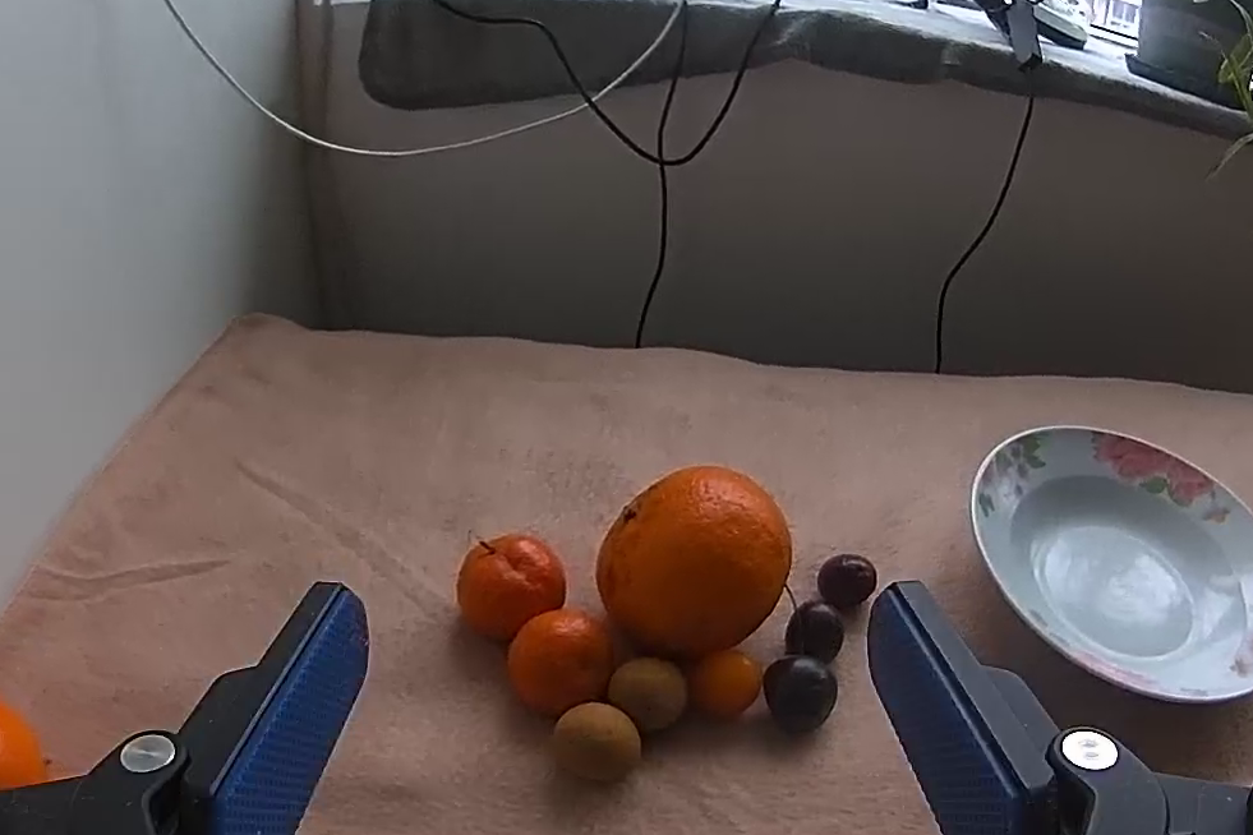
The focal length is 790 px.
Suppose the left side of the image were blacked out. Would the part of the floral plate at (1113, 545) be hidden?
No
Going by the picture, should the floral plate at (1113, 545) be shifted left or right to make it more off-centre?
Right
